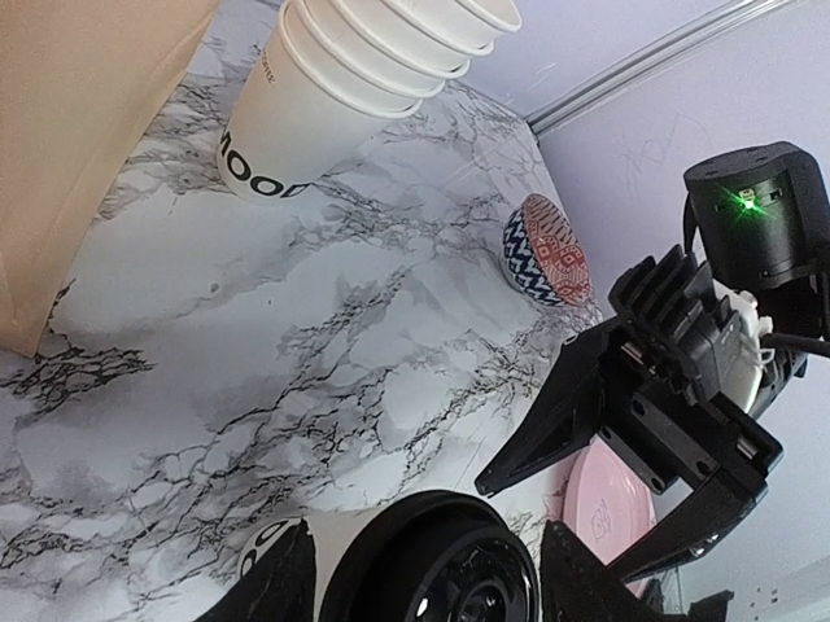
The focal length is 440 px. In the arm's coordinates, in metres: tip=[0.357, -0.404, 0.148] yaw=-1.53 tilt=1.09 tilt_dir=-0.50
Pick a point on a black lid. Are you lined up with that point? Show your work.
Black lid: at (441, 570)
Where the gripper would land if lowered straight down: (373, 542)
Error right in the image: about 0.016 m
Error up in the image: about -0.009 m
Image right, in the arm's axes = (cos(yaw), sin(yaw)) = (cos(-1.53), sin(-1.53)) = (0.041, -0.999)
Image up, in the arm's axes = (-sin(yaw), cos(yaw)) = (0.999, 0.041)
Move = error right * image right + error up * image up = 0.016 * (0.041, -0.999) + (-0.009) * (0.999, 0.041) = (-0.008, -0.016) m
Goal = tip + move = (0.357, -0.404) + (-0.008, -0.016) = (0.349, -0.420) m
Distance to move = sqrt((-0.008)^2 + (-0.016)^2) = 0.018 m
Lined up (within 0.02 m)? 0.018 < 0.02, so yes
